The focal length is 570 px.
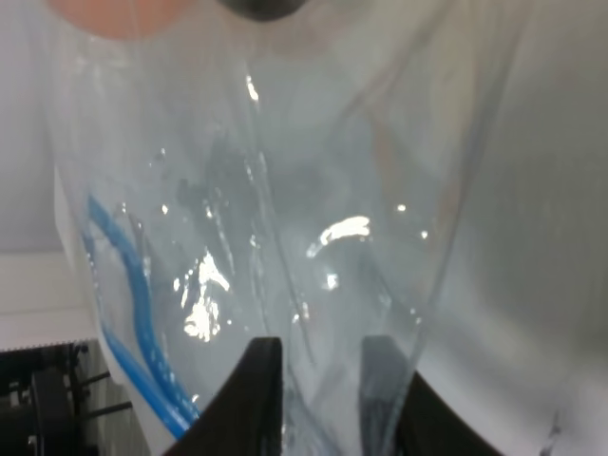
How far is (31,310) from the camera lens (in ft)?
5.17

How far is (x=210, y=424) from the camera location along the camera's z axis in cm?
8.5

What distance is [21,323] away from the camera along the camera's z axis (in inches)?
62.38

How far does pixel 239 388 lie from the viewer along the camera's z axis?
0.338 feet

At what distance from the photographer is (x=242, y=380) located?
4.12 inches

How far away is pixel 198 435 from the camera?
0.270 ft

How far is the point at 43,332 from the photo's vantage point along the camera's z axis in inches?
63.36

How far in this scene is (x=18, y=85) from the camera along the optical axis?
73.3 centimetres

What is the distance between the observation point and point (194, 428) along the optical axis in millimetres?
84
